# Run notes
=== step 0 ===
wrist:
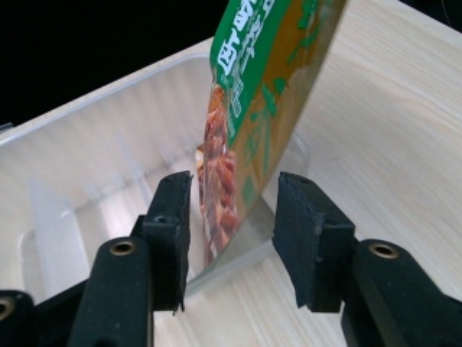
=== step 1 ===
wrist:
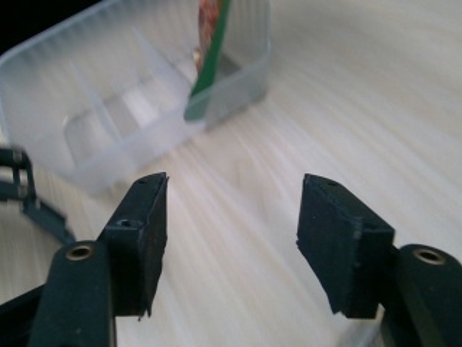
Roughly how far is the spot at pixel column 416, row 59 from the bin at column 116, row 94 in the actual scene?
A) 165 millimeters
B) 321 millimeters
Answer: B) 321 millimeters
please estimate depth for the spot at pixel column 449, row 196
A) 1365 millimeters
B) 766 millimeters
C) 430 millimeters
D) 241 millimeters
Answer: D) 241 millimeters
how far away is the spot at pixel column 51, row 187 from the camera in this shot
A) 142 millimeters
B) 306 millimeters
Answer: B) 306 millimeters
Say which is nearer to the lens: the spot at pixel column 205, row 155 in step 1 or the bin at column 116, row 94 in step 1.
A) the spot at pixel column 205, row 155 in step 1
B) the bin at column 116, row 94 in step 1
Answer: A) the spot at pixel column 205, row 155 in step 1
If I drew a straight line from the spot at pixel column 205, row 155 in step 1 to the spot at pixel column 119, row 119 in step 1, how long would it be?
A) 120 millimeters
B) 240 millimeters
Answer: A) 120 millimeters
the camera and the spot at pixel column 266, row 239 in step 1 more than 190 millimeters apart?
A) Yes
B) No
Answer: A) Yes
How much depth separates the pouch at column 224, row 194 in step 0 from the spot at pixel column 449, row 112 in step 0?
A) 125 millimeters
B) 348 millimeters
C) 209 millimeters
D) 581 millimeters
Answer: A) 125 millimeters
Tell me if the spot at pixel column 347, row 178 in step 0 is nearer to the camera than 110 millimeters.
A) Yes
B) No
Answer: B) No
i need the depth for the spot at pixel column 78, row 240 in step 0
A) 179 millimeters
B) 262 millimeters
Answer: B) 262 millimeters
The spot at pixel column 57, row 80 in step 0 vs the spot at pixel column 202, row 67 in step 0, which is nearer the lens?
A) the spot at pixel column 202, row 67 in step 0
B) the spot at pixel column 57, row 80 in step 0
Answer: A) the spot at pixel column 202, row 67 in step 0
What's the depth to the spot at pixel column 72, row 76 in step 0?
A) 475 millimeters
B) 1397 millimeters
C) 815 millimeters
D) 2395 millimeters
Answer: C) 815 millimeters
